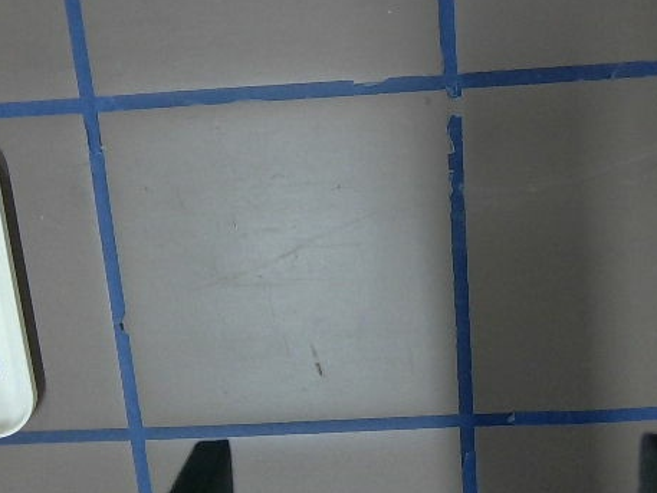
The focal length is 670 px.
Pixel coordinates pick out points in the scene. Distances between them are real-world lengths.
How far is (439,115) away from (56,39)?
0.254 meters

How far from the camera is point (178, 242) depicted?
46.8 centimetres

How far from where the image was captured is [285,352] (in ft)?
1.579

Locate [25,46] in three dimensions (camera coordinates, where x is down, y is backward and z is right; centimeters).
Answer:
(-13.1, -44.5, -19.8)

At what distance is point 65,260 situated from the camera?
18.95 inches

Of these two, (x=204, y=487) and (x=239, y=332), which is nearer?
(x=204, y=487)

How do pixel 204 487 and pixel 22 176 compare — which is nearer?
pixel 204 487

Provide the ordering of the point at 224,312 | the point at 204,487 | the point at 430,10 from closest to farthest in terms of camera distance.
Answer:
the point at 204,487 < the point at 430,10 < the point at 224,312

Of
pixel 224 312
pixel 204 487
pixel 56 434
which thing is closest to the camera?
pixel 204 487

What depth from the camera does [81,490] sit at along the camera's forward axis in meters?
0.528

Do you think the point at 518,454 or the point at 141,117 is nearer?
the point at 141,117

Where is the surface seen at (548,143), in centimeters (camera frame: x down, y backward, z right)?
(-6.7, -42.3, 14.3)

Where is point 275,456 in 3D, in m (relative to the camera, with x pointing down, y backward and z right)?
(0.154, -0.503, -0.038)

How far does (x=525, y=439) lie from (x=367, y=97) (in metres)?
0.268

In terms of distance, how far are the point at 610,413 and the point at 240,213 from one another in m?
0.295

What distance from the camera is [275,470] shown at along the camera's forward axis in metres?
0.506

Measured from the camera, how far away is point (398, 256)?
454mm

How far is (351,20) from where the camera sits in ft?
1.369

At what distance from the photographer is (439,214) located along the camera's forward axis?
44.3cm

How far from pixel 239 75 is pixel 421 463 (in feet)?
0.996

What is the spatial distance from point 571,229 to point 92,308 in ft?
1.105

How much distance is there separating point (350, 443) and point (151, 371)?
0.500 feet

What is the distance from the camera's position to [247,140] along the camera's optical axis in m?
0.445
